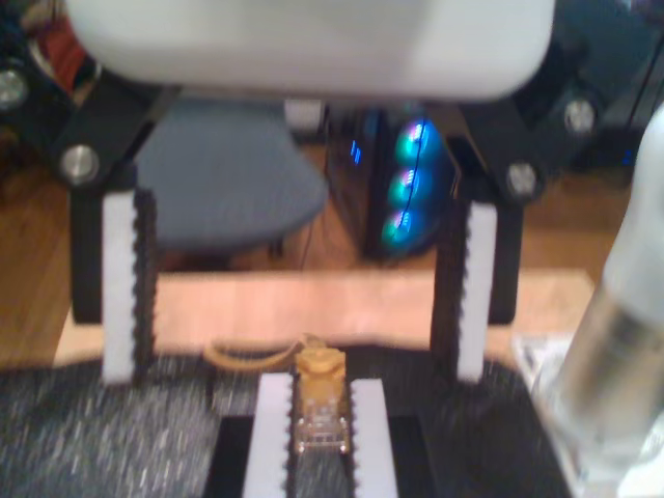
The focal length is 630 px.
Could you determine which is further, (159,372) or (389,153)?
(389,153)

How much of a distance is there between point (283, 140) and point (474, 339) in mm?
1268

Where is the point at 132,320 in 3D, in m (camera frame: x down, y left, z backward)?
(0.014, 0.044, -0.138)

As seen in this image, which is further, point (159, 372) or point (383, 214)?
point (383, 214)

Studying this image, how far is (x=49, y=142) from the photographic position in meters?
0.127

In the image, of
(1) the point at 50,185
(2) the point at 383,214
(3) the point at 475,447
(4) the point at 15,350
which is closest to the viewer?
(3) the point at 475,447

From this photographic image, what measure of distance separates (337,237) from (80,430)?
1.570 meters

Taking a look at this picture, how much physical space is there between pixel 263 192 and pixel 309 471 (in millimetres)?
846

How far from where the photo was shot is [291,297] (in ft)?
2.229

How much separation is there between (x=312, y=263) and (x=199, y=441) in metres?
1.448

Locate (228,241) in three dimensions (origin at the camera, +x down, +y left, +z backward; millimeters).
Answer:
(-22, 188, -1139)

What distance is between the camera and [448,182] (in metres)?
1.706

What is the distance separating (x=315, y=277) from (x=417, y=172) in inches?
40.32

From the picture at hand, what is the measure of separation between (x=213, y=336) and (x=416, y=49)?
55.5 centimetres

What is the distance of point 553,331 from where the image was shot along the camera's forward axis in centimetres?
66.8

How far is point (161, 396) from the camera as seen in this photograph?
469mm

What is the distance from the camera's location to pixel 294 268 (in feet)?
6.101

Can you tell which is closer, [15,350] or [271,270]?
[15,350]

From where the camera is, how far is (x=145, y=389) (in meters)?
0.473

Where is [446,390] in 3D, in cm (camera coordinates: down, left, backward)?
(10.8, -8.9, -49.9)

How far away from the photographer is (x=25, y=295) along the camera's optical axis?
1.699 meters

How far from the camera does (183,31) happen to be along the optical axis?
100 millimetres

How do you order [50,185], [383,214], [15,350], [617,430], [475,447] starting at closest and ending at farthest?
1. [475,447]
2. [617,430]
3. [15,350]
4. [383,214]
5. [50,185]
